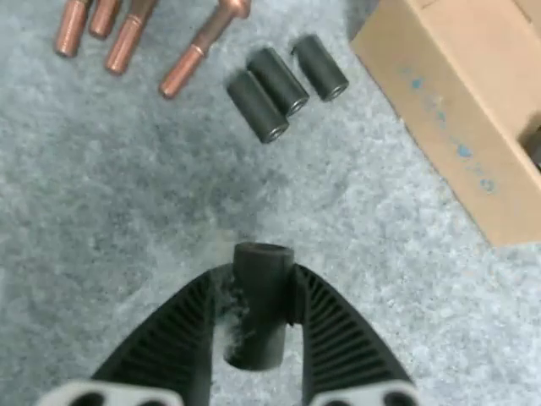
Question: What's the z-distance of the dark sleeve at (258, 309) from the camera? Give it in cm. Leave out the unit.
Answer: 10.6

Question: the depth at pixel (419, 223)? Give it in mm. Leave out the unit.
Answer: 220

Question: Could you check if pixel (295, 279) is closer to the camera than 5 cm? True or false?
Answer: false

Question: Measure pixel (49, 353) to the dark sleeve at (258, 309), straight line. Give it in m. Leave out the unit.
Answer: 0.108

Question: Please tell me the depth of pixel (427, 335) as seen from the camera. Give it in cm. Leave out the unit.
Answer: 20.5

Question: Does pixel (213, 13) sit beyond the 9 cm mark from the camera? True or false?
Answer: true

